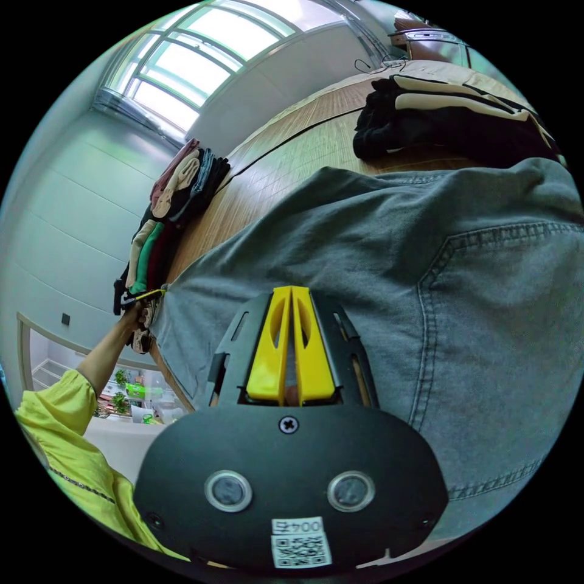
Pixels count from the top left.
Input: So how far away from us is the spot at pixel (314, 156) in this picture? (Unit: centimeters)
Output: 29.5
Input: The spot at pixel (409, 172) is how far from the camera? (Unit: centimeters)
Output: 12.9
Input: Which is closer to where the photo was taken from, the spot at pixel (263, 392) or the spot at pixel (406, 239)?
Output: spot at pixel (263, 392)
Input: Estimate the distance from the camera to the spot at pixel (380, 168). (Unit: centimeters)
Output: 17.4
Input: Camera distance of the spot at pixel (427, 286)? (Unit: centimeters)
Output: 10.5
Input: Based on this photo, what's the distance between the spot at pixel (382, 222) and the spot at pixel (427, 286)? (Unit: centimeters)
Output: 6.7
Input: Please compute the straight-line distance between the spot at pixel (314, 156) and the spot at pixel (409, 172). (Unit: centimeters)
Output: 24.9
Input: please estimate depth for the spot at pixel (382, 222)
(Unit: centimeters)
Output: 13.1
